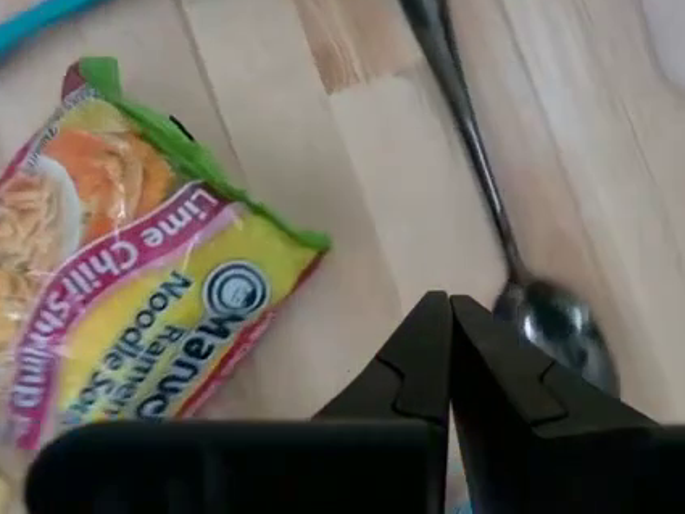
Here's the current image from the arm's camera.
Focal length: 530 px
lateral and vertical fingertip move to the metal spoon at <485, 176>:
Right by 23 mm, up by 0 mm
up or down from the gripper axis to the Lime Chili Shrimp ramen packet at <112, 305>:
Down
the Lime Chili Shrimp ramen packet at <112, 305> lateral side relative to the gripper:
Left
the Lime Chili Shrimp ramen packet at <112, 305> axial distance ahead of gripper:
59 mm
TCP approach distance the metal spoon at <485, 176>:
107 mm
